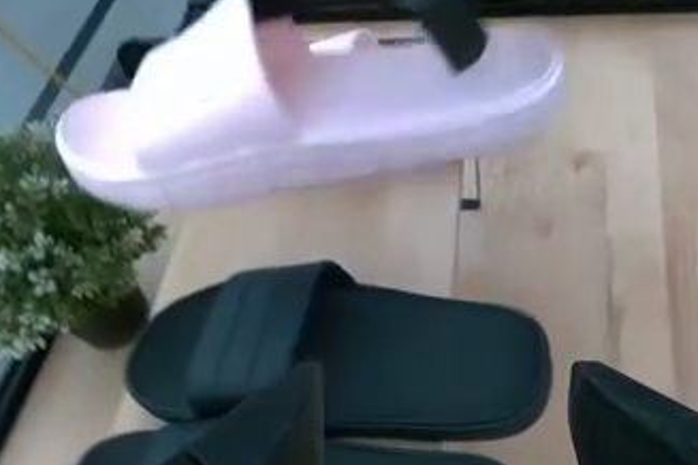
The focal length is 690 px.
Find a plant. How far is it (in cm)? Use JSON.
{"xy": [20, 250], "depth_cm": 45.8}
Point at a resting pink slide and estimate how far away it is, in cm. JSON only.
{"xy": [257, 111], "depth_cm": 30.2}
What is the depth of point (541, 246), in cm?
61.0
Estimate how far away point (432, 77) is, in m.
0.332
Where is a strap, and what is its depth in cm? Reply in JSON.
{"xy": [242, 357], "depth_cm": 35.8}
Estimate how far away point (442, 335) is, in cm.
38.0
